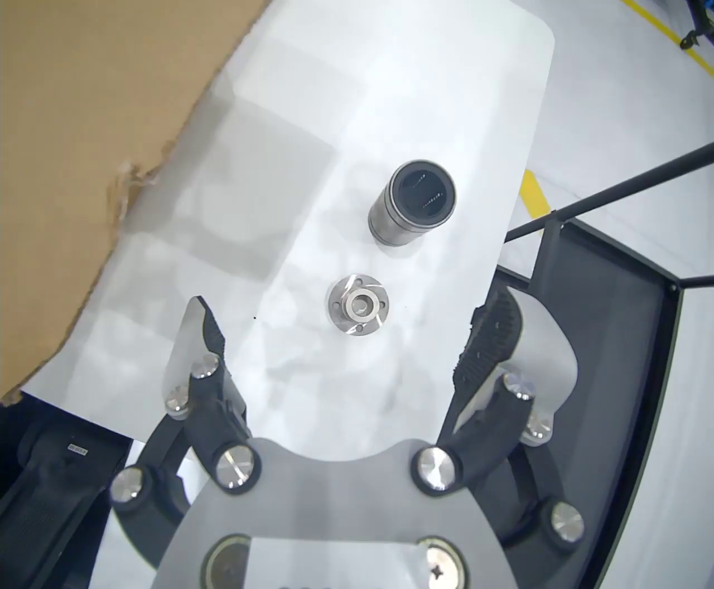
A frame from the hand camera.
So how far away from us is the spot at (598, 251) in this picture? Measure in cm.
53.9 centimeters
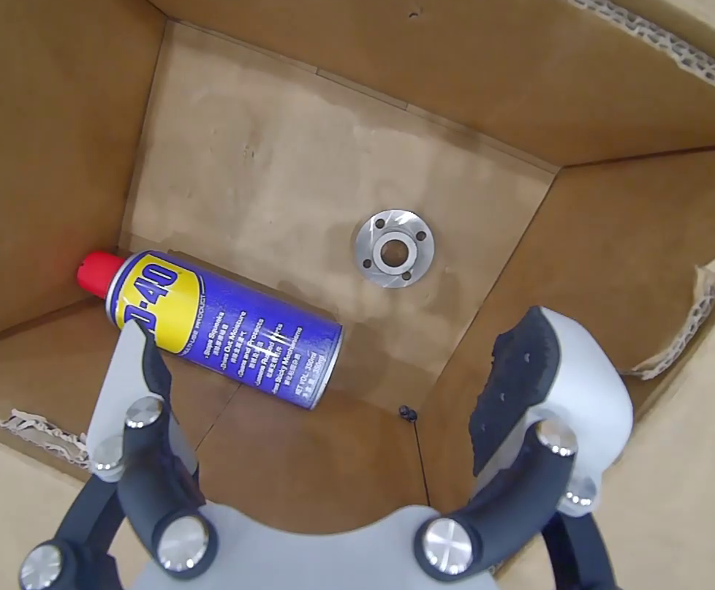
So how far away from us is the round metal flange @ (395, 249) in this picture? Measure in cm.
25.3 centimeters
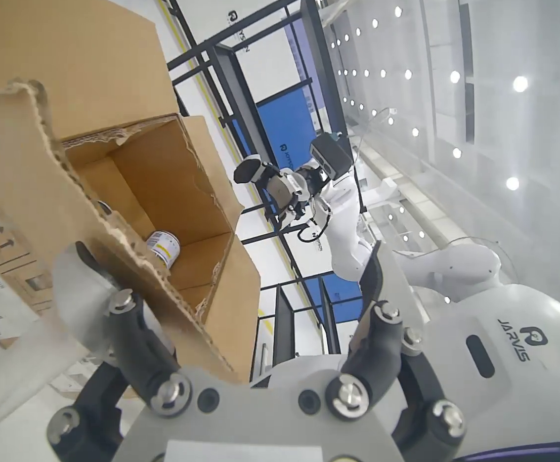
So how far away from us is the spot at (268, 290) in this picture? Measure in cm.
280.1 centimeters
